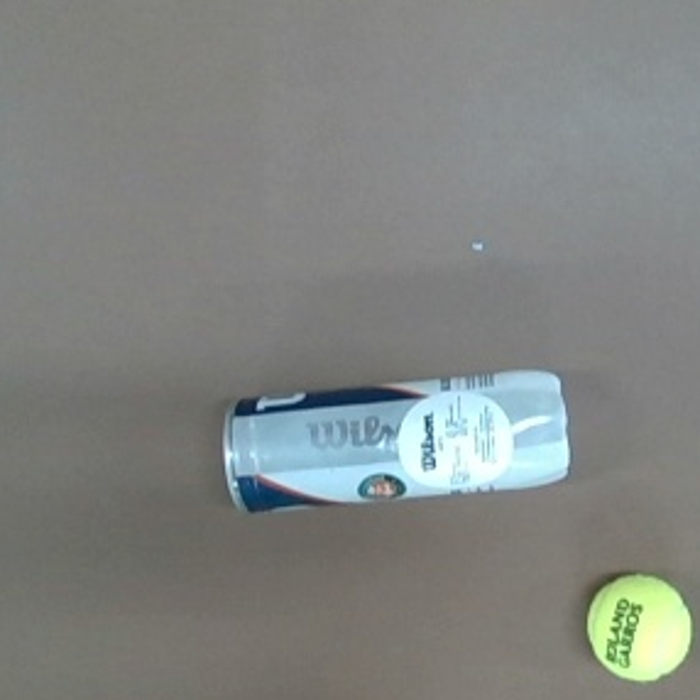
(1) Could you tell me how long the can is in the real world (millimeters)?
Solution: The length of the can is about 209 mm.
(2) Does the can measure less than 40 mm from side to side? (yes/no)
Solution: No
